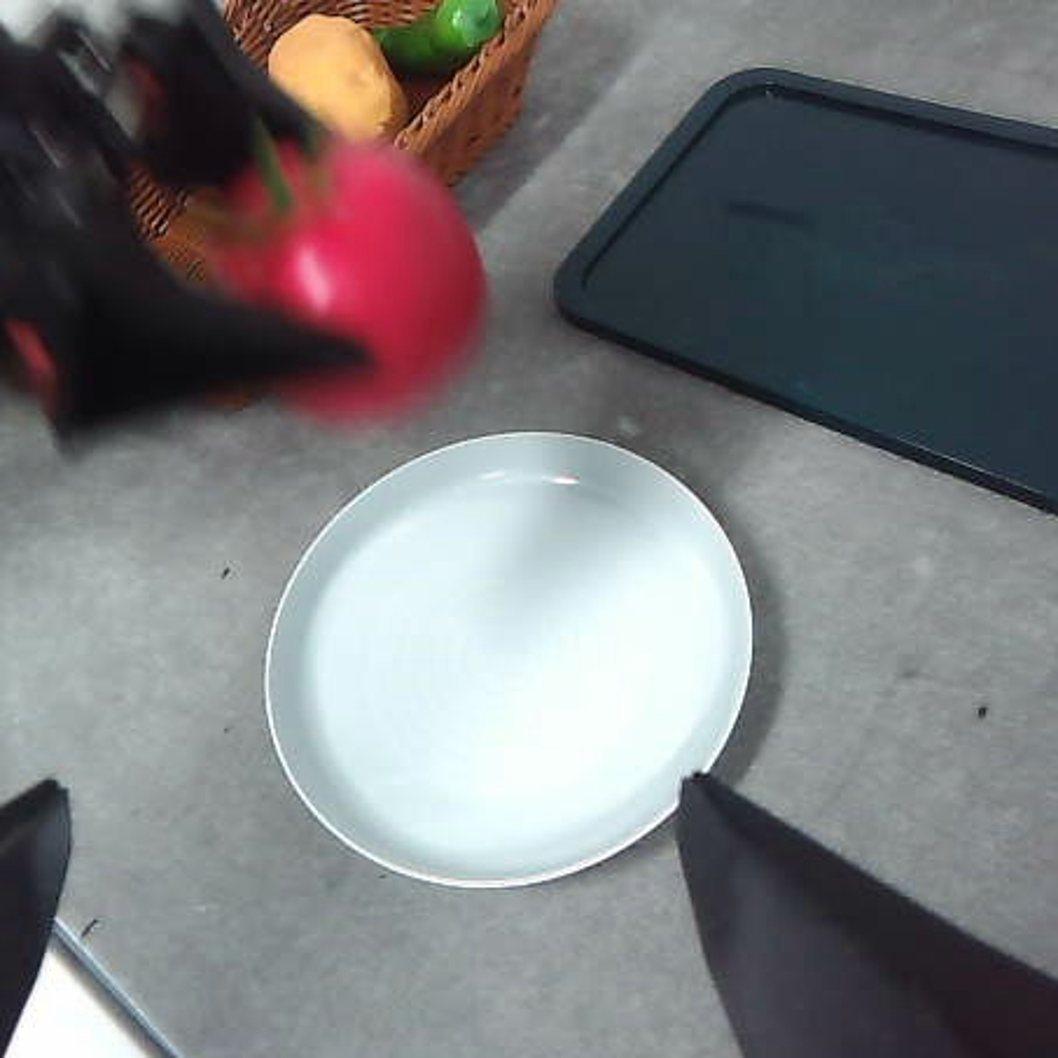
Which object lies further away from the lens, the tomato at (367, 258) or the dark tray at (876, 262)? dark tray
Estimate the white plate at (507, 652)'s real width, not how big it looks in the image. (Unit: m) 0.182
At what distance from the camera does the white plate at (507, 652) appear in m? 0.404
